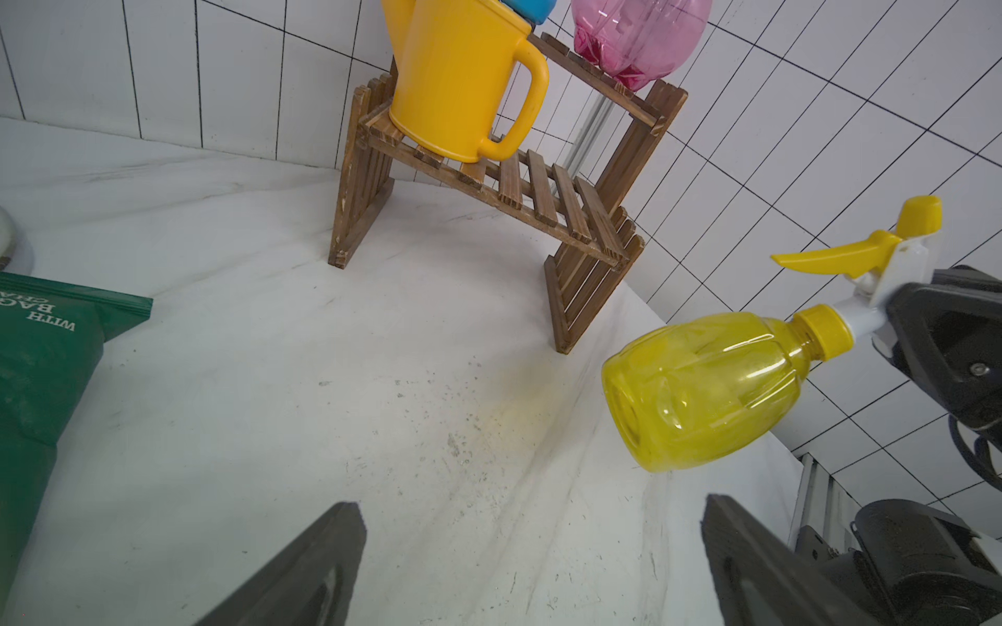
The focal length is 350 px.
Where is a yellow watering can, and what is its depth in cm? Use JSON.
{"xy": [461, 44], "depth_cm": 27.2}
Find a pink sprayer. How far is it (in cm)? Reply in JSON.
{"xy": [638, 37], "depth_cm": 32.4}
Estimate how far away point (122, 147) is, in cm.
33.8
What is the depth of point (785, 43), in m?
0.565
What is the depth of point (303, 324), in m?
0.302
